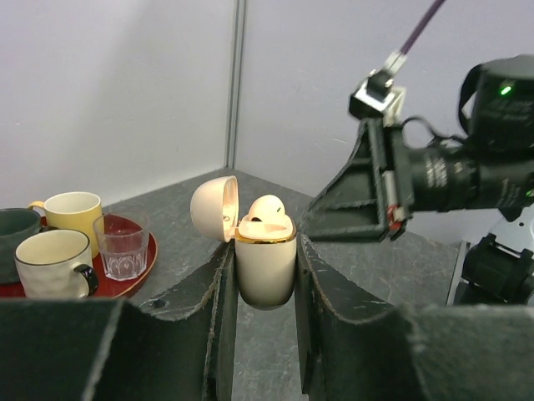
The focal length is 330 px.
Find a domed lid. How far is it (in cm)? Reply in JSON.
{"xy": [215, 200], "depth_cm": 11.0}
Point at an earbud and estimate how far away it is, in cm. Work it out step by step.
Location: (268, 208)
Endpoints: (250, 208), (284, 208)
Apparent span = 284 - 250 = 34 px
True span: about 1.2 cm
Distance from the camera = focal length * true span / apparent span = 330 * 1.2 / 34 = 11.6 cm
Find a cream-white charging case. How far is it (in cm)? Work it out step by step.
Location: (265, 244)
Endpoints: (214, 179), (291, 293)
Apparent span = sqrt((291 - 214)^2 + (293 - 179)^2) = 138 px
True span: about 4.9 cm
Distance from the camera = focal length * true span / apparent span = 330 * 4.9 / 138 = 11.7 cm
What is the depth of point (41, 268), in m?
0.408
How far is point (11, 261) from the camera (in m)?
0.462
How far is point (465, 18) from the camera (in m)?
0.660
